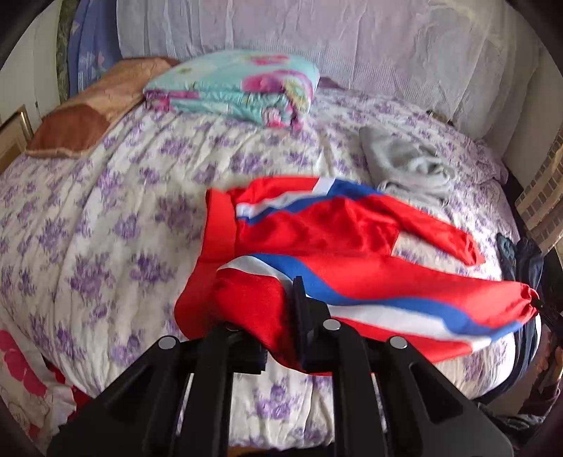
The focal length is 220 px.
Query: What margin of depth does the surface at 94,263 have over the surface at 272,306?
a: 108 millimetres
b: 181 millimetres
Result: a
Query: Checking: how far is the surface at 297,75 from my camera right now?
a: 483 millimetres
b: 129 millimetres
c: 250 millimetres
Result: a
Query: How far off is the surface at 322,351 from whoever took this picture?
a: 16 millimetres
b: 140 millimetres
c: 68 millimetres
d: 33 millimetres
Result: c
Query: So which is further, the surface at 130,265 or the surface at 204,75?
a: the surface at 204,75
b: the surface at 130,265
Result: a
Query: Estimate the distance that separates the surface at 94,263 and the surface at 198,232.
a: 155 millimetres
b: 248 millimetres
c: 97 millimetres
Result: a
